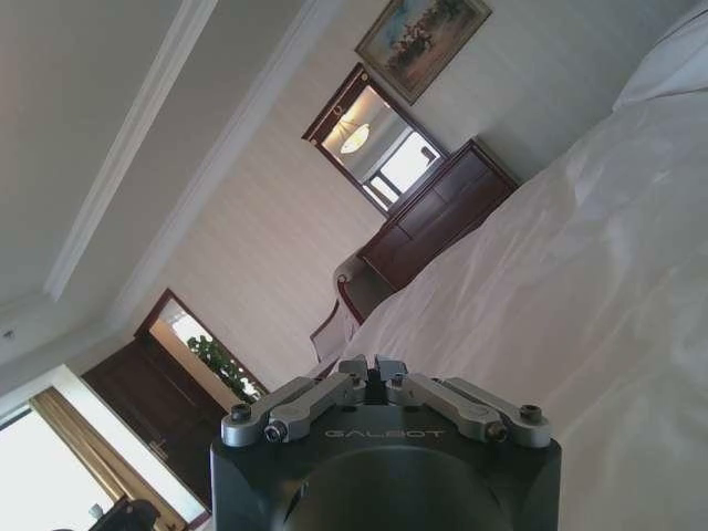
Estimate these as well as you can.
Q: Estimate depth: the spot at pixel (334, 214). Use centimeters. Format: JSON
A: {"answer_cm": 373.3}
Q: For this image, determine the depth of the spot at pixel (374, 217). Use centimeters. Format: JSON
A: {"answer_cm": 362.1}
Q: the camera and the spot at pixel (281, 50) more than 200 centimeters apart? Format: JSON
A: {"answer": true}
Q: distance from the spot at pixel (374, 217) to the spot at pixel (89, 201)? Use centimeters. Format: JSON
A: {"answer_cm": 218.9}
